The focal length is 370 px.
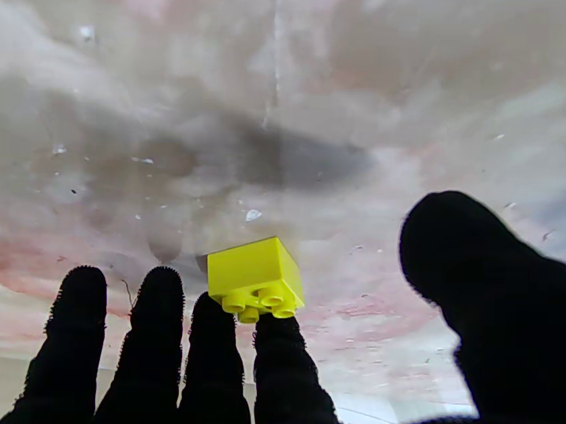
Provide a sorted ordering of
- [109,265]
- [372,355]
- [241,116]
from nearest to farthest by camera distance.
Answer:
[241,116]
[109,265]
[372,355]

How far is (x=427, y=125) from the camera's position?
115 millimetres

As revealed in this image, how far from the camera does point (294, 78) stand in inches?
3.71

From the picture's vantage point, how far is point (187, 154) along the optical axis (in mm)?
110

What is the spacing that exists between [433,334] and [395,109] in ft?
0.761

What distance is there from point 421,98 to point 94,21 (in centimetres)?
8.3

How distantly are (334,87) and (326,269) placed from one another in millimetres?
107

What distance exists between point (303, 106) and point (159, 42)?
0.040 meters

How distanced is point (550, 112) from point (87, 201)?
14.4cm

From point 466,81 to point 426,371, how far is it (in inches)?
14.41

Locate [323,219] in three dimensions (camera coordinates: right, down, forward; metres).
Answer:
(0.015, 0.003, 0.150)

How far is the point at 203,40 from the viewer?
0.082 metres

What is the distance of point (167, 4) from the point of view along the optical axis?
0.074m

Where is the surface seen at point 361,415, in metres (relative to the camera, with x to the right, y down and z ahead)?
(0.098, 0.262, 0.492)

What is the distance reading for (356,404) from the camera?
49.3 centimetres

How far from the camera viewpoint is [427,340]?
0.991 ft

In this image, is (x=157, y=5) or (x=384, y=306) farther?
(x=384, y=306)

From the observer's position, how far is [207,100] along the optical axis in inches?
3.74

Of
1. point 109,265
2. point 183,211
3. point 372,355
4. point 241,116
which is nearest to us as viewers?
point 241,116

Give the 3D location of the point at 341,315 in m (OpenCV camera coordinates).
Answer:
(0.036, 0.067, 0.245)

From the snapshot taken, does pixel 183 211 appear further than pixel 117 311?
No

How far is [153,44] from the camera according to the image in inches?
3.16

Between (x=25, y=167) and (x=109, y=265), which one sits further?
(x=109, y=265)
